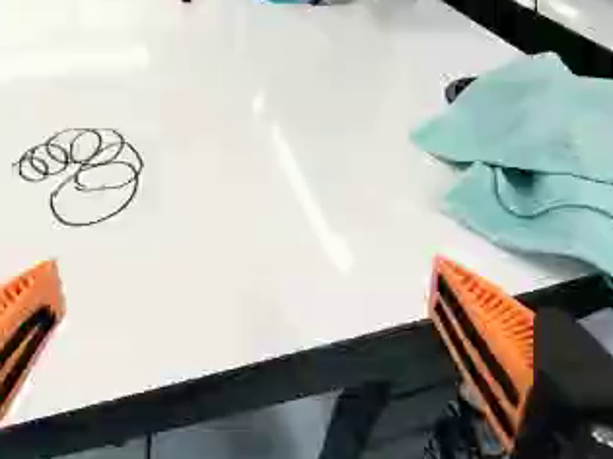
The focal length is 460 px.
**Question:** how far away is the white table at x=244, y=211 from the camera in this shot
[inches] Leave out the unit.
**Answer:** 13

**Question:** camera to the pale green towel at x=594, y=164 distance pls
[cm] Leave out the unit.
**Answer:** 32

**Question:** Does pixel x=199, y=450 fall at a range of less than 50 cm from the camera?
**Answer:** Nope.

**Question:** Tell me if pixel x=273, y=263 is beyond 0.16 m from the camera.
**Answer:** Yep.

